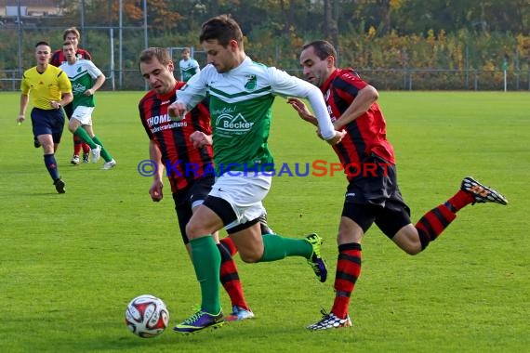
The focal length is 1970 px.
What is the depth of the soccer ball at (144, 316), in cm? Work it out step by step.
Opposite edges: (124, 316), (169, 316)
True span: about 25.1 cm
Span in pixels = 169 - 124 = 45 px
Distance from the camera = focal length * true span / span in pixels = 1970 * 25.1 / 45 = 1098.8 cm
